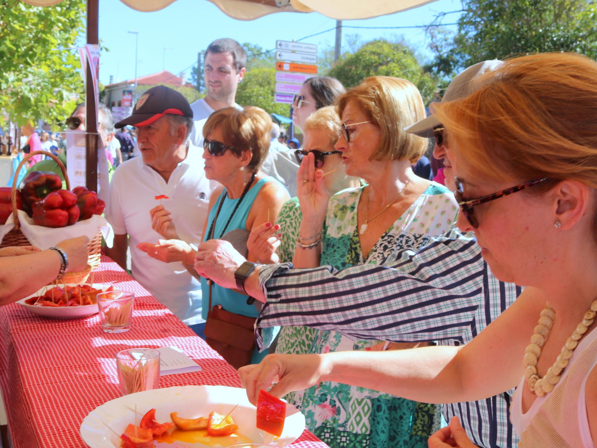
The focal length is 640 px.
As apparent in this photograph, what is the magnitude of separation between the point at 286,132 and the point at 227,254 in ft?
81.3

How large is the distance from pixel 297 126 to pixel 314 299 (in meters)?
4.05

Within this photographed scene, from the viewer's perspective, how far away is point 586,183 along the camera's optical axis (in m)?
1.10

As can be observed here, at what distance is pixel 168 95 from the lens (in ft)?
13.0

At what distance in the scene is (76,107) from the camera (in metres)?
7.49

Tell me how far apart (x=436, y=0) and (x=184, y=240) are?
2001 mm

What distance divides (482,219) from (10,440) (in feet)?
6.11

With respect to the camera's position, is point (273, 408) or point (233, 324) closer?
point (273, 408)

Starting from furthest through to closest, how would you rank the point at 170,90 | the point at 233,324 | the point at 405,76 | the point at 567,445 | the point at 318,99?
the point at 405,76 > the point at 318,99 > the point at 170,90 > the point at 233,324 > the point at 567,445

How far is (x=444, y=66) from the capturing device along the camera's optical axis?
22153mm

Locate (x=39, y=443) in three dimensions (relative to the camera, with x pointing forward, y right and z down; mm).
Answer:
(1499, -626, 530)

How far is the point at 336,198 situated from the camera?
2564 mm

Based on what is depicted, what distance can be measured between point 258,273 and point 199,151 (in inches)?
92.1

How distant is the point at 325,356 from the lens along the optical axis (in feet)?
5.08

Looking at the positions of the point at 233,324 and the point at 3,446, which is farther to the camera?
the point at 233,324

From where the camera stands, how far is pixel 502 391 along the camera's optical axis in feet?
5.19

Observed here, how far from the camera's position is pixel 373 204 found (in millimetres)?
2435

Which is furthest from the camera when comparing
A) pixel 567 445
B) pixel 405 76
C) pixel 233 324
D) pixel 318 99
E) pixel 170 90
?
pixel 405 76

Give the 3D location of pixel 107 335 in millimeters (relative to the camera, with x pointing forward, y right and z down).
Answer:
(2369, -720, 420)

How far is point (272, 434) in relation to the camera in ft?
4.68

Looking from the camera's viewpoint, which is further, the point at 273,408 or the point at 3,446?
the point at 3,446

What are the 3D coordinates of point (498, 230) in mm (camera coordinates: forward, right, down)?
(1193, 361, 13)

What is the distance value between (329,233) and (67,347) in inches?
41.9
